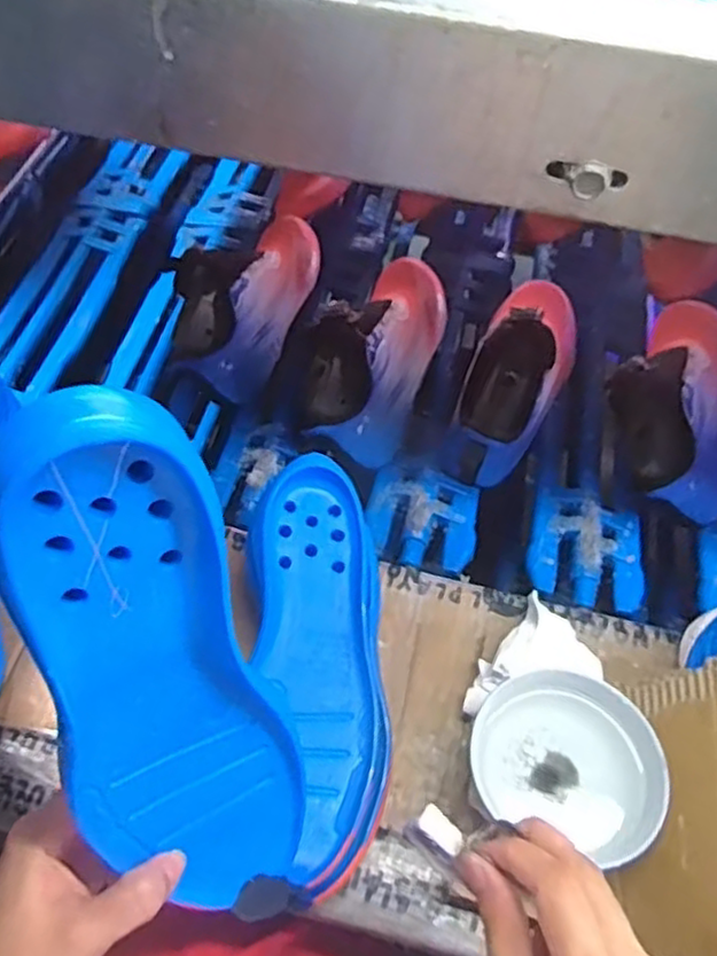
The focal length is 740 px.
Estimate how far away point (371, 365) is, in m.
0.658
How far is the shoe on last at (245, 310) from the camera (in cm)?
73.3
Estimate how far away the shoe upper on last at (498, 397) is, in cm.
66.4
